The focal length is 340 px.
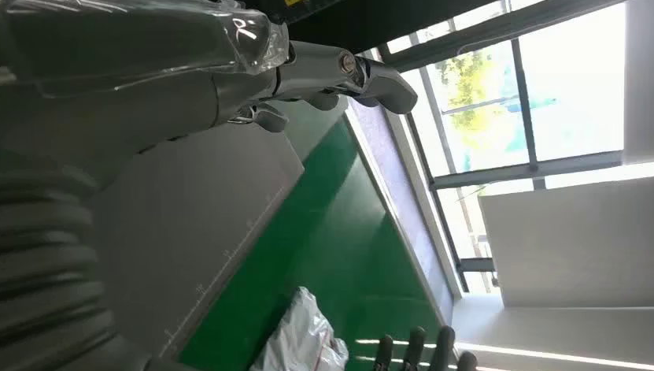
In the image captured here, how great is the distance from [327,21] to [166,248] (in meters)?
0.28

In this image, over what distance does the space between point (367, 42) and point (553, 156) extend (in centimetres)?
314.3

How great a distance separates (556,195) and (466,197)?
2.438 ft

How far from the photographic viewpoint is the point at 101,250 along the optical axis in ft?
0.88

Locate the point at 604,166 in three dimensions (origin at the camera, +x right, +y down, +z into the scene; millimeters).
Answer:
(2213, -150, 2680)

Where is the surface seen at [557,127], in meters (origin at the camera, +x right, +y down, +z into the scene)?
(1.880, -0.475, 2.754)

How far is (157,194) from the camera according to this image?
32.3 centimetres

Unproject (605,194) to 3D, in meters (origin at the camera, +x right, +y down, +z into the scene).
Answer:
(2.226, 0.069, 2.685)

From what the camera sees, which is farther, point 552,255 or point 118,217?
point 552,255

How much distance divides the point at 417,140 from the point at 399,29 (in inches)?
121.75

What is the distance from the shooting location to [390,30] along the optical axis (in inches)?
13.16

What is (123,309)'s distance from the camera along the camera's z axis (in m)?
0.27

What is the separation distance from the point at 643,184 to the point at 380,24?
324.6 centimetres

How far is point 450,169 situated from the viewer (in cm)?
330.4

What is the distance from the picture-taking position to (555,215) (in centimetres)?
289.1

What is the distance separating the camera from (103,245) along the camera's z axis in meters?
0.27

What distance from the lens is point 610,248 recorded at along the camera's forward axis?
281.2cm

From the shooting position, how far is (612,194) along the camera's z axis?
8.744 ft

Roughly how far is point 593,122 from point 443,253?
174.2 cm

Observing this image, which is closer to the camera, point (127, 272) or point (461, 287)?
point (127, 272)
